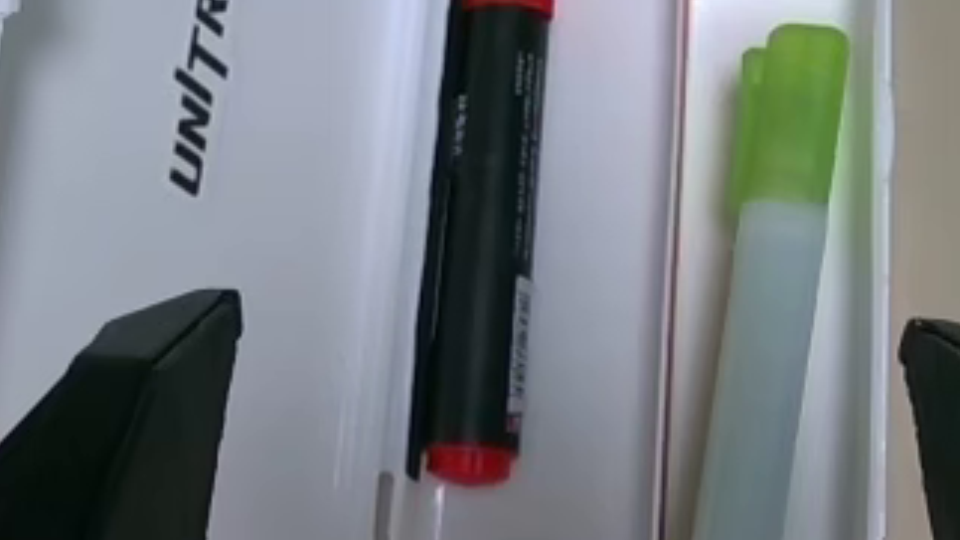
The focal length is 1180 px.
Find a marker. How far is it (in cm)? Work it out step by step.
Location: (481, 335)
Edge pixels: (451, 176), (534, 181)
Apparent span = sqrt((534 - 451)**2 + (181 - 176)**2) = 83 px
Physical span ~ 1.6 cm
Depth = focal length * physical span / apparent span = 1180 * 1.6 / 83 = 22.7 cm
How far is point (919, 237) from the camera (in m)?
0.22
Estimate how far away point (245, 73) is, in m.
0.21
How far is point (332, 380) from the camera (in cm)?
21.3
